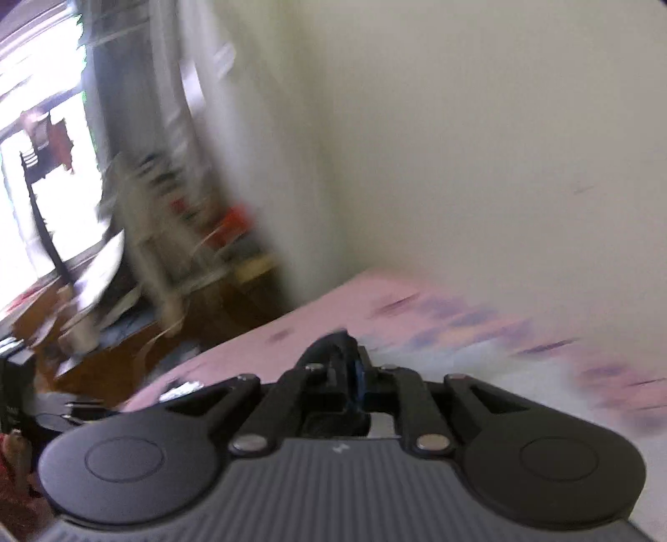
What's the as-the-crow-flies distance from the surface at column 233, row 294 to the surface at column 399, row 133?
Around 52.8 cm.

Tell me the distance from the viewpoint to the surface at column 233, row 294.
Around 71.9 cm.

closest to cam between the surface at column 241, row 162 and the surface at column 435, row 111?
The surface at column 435, row 111.

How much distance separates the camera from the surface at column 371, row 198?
Around 53.2 cm.

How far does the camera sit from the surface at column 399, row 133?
Around 40.6 cm.

